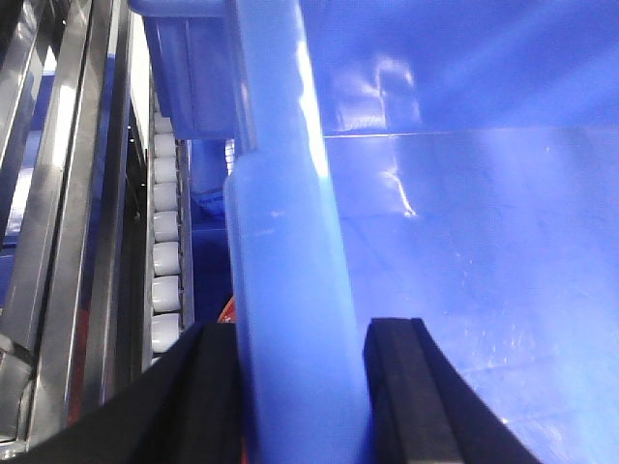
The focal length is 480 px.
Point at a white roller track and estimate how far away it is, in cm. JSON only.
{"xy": [166, 261], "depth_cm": 44.0}
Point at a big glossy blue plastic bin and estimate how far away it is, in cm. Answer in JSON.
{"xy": [484, 291], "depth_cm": 29.1}
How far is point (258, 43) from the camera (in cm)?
12.0
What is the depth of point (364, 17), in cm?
22.6
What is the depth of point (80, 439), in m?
0.066
